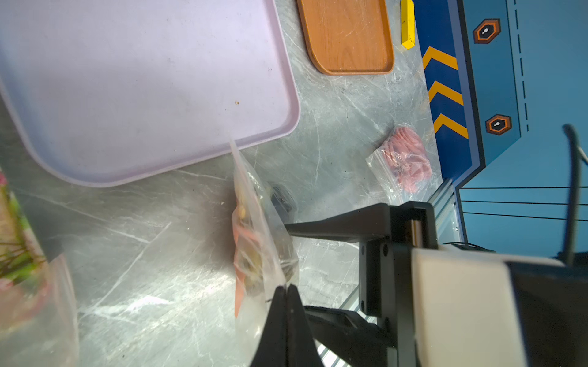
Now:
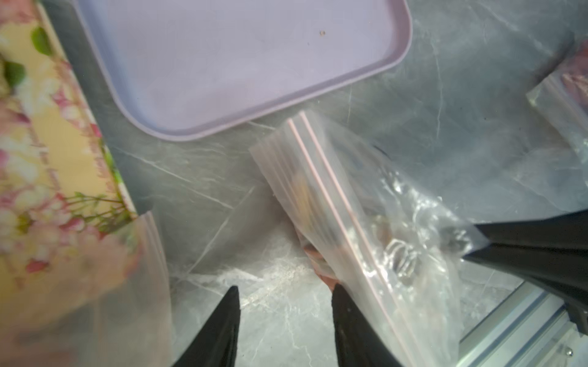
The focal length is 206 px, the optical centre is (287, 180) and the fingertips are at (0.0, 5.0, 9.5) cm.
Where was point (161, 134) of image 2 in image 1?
[77, 180]
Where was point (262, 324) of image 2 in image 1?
[170, 341]
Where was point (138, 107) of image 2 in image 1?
[51, 151]
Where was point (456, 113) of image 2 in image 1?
[328, 167]
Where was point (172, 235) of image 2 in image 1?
[81, 271]
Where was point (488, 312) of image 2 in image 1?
[342, 301]
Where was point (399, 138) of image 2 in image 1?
[290, 183]
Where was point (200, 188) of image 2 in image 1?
[116, 226]
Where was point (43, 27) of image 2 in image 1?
out of view
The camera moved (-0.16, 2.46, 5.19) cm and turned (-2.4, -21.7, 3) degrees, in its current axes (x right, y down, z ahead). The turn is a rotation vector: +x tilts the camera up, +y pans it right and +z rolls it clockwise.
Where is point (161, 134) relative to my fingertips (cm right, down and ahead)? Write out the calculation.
Match in image 1: (77, 180)
Lens distortion: small
Without the rotation = (77, 180) rotated by (2.4, 21.7, -3) degrees = (196, 179)
Shift in y = 179 - 134 = 45 px
Pixels from centre = 179 - 180 = -1 px
Depth = (focal length · move down - pixels from centre · move ahead) / shift = (206 · 2.46 - (-1) · 5.19) / 45 = (506.76 - (-5.19)) / 45 = 511.95 / 45 = 11.4 cm
Right of the camera = (x - centre x) · depth / focal length = (161 - 287) · 11.4 / 206 = -7.0 cm
Down from the camera = (y - centre y) · depth / focal length = (134 - 180) · 11.4 / 206 = -2.5 cm
From the fingertips = (right, down, depth) - fingertips = (-7.0, -2.5, 11.4) - (0.0, 5.0, 9.5) = (-7.0, -7.5, 1.9) cm
Between the fingers? no
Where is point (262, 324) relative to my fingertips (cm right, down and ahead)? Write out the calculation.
Match in image 1: (170, 341)
Lens distortion: small, but non-square pixels can throw off triangulation
Depth ≈ 14.6 cm
Right of the camera ≈ -1.8 cm
Down from the camera ≈ 9.6 cm
From the fingertips = (right, down, depth) - fingertips = (-1.8, 9.6, 14.6) - (0.0, 5.0, 9.5) = (-1.8, 4.6, 5.1) cm
Between the fingers? no
